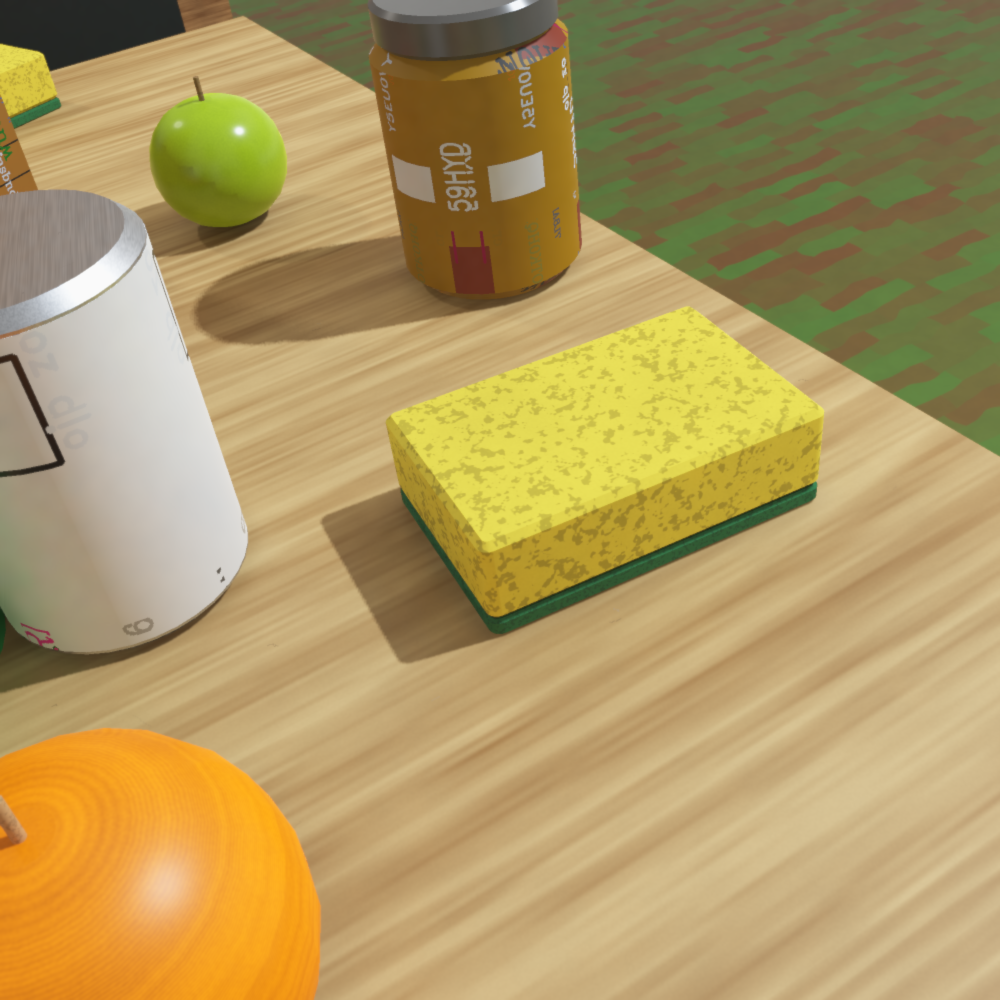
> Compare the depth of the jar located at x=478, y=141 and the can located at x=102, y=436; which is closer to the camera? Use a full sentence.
Out of the jar located at x=478, y=141 and the can located at x=102, y=436, closest to the camera is the can.
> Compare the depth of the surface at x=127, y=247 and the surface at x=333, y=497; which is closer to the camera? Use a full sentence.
Out of the surface at x=127, y=247 and the surface at x=333, y=497, closest to the camera is the surface at x=127, y=247.
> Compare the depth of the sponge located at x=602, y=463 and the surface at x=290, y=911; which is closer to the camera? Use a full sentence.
Out of the sponge located at x=602, y=463 and the surface at x=290, y=911, closest to the camera is the surface at x=290, y=911.
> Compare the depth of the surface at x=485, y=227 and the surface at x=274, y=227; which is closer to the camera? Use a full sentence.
Out of the surface at x=485, y=227 and the surface at x=274, y=227, closest to the camera is the surface at x=485, y=227.
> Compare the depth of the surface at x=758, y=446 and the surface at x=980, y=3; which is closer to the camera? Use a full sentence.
Out of the surface at x=758, y=446 and the surface at x=980, y=3, closest to the camera is the surface at x=758, y=446.
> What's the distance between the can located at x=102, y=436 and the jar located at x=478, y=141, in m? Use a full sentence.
The distance of the can located at x=102, y=436 from the jar located at x=478, y=141 is about 0.188 metres.
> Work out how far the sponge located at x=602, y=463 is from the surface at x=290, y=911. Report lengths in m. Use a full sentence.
The sponge located at x=602, y=463 and the surface at x=290, y=911 are 0.153 metres apart.
